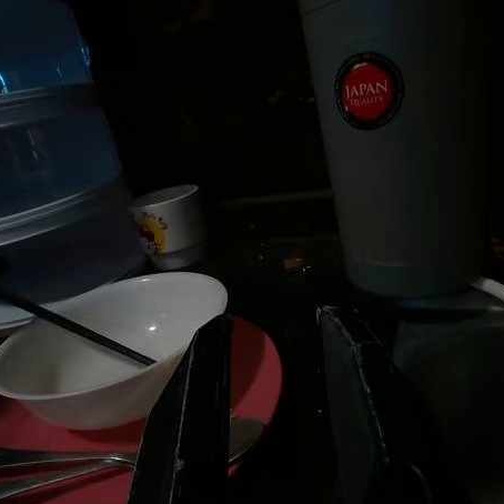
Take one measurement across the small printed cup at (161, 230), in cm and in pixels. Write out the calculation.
True size: about 7.3 cm
Opposite edges: (140, 236), (202, 220)
Size in pixels = sqrt((202 - 140)^2 + (236 - 220)^2) = 64 px
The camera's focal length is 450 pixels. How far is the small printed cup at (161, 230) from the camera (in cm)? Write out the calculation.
Distance = focal length * true size / size in pixels = 450 * 7.3 / 64 = 51.3 cm
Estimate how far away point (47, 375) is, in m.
0.298
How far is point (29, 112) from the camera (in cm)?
41.0
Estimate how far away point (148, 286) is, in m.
0.360
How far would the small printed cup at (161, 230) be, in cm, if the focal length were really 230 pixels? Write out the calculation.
Distance = focal length * true size / size in pixels = 230 * 7.3 / 64 = 26.2 cm
